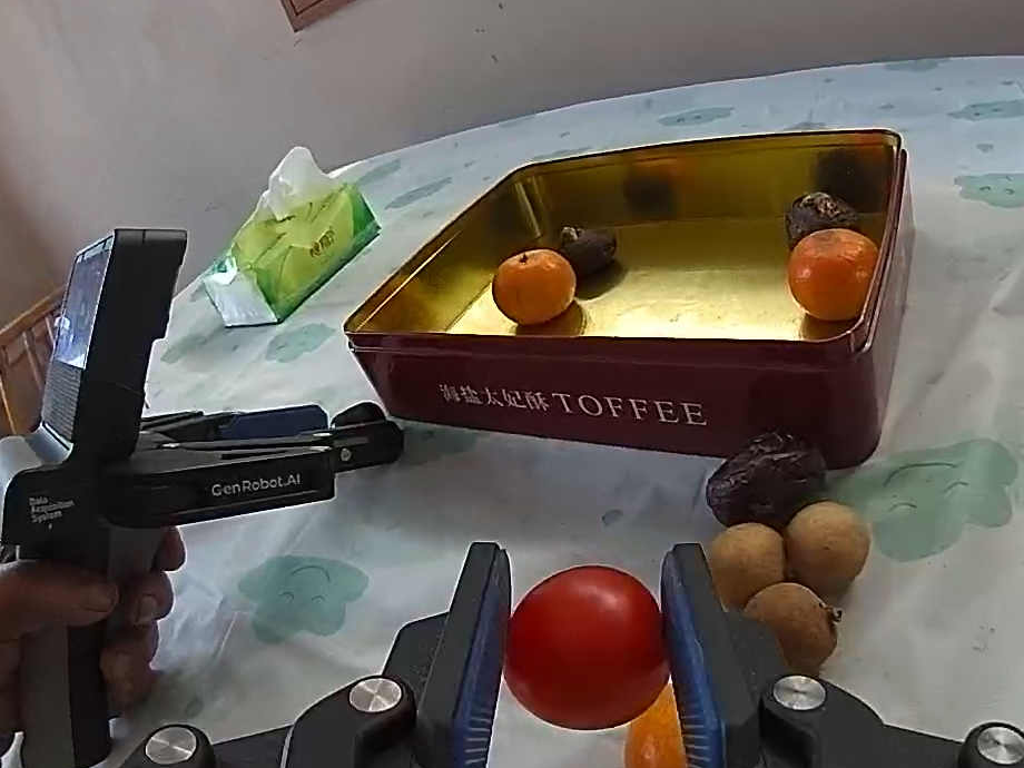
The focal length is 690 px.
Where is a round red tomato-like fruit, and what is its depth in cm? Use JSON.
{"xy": [584, 640], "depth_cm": 10.8}
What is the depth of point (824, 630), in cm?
15.6
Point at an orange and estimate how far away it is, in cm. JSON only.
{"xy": [832, 263], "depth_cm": 25.7}
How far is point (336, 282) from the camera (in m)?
0.516
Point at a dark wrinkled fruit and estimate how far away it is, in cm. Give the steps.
Pixel: (776, 474)
Edge pixels: (719, 521), (813, 446)
Size in pixels = sqrt((813 - 719)^2 + (521 - 446)^2) = 120 px
True size: about 3.5 cm
Distance from the camera = focal length * true size / size in pixels = 690 * 3.5 / 120 = 20.1 cm
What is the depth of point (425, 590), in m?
0.233
